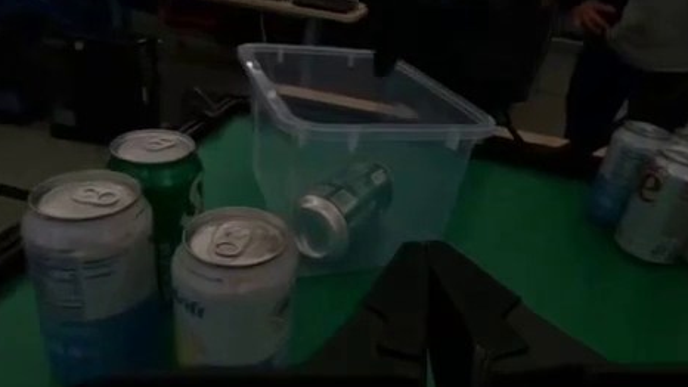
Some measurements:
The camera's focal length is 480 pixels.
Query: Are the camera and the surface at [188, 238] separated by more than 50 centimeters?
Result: No
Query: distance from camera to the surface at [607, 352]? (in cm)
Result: 38.3 centimeters
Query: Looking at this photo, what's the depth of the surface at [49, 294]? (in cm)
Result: 26.7 centimeters
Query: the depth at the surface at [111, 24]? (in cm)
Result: 286.5 centimeters
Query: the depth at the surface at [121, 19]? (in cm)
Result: 289.3 centimeters
